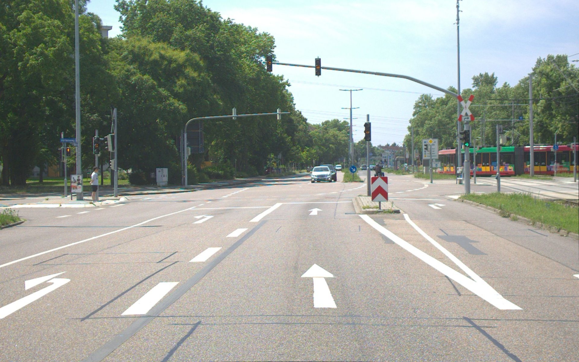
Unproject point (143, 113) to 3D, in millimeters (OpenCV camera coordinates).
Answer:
(-10868, -4768, 77760)

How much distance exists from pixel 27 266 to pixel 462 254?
292 inches

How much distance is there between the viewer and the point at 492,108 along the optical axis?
158 feet

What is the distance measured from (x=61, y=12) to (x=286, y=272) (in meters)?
62.3

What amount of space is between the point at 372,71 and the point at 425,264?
108ft

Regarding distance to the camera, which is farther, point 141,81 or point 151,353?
point 141,81

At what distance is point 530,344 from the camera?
901 centimetres

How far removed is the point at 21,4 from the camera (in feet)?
246

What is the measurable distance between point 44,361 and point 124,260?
30.2ft

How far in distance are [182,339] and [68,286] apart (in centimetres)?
498

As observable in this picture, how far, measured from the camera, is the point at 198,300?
39.2 ft

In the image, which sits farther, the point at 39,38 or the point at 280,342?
the point at 39,38

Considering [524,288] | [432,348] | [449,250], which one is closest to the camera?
[432,348]

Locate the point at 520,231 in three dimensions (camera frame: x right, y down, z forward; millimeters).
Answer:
(5585, 1292, 24837)

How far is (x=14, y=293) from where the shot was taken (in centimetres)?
1311

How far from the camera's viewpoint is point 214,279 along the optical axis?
46.6 feet

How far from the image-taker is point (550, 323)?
33.6ft

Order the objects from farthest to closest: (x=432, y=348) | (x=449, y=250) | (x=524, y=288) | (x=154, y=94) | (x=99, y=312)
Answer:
(x=154, y=94) → (x=449, y=250) → (x=524, y=288) → (x=99, y=312) → (x=432, y=348)

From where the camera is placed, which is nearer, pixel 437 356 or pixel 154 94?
pixel 437 356

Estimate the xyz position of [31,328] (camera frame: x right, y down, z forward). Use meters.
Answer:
(-2.49, 1.46, 10.06)

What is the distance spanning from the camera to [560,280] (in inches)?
559

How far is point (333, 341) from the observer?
906 cm

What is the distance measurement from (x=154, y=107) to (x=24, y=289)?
6476 cm
